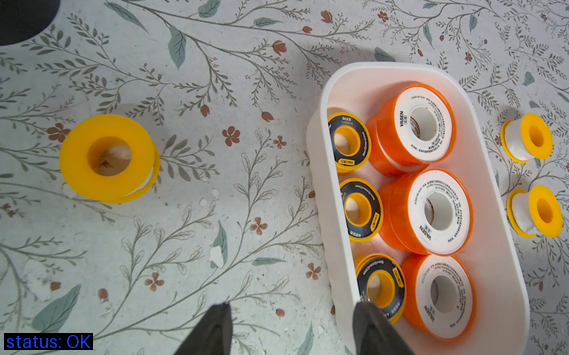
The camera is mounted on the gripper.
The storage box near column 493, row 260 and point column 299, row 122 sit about 22cm from each other.
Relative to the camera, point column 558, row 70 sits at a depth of 41cm.
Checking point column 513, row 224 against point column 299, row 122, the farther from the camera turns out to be point column 513, row 224.
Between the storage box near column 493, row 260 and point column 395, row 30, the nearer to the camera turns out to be the storage box near column 493, row 260.
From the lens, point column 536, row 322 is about 31cm away.
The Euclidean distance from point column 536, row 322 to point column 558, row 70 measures 38cm.
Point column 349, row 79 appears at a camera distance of 23cm.
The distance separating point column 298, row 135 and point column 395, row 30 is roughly 19cm.
